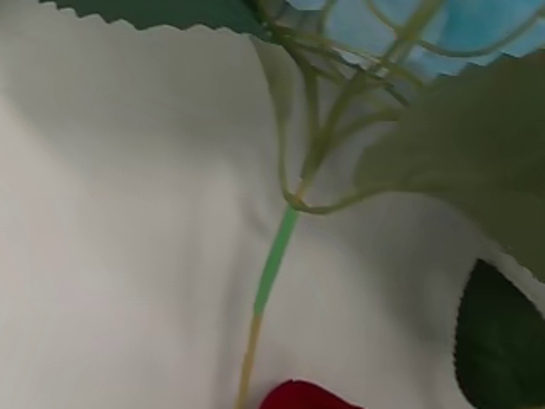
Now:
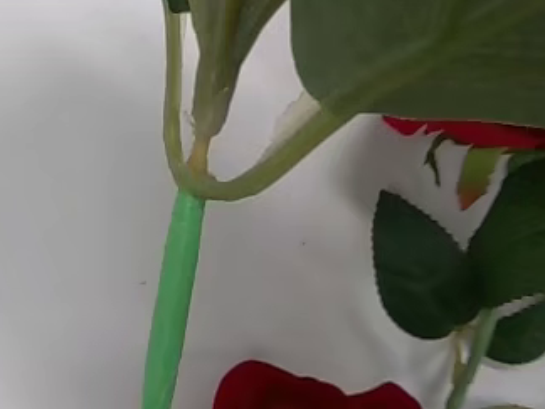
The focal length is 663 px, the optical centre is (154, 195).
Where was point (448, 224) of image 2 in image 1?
[537, 301]
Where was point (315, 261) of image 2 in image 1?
[395, 324]
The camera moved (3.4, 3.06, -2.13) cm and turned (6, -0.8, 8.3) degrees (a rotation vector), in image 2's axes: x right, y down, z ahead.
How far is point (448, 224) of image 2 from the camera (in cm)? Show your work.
Same point in image 1: (537, 301)
Lens distortion: small
With the camera's turn undone = (537, 301) rotated by (-6, 0.8, -8.3) degrees = (573, 315)
Shift in x = 573 - 448 = 125 px
Pixels from centre = 573 - 154 = 419 px
Depth = (focal length * move right - pixels from centre * move ahead) / shift = (663 * 3.4 - 419 * (-2.13)) / 125 = (2254.2 - (-892.47)) / 125 = 3146.67 / 125 = 25.2 cm
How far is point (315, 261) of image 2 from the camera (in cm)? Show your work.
Same point in image 1: (395, 324)
Lens distortion: small
With the camera's turn undone = (395, 324) rotated by (-6, 0.8, -8.3) degrees = (433, 360)
Shift in x = 433 - 315 = 118 px
Pixels from centre = 433 - 154 = 279 px
Depth = (focal length * move right - pixels from centre * move ahead) / shift = (663 * 3.4 - 279 * (-2.13)) / 118 = (2254.2 - (-594.27)) / 118 = 2848.47 / 118 = 24.1 cm
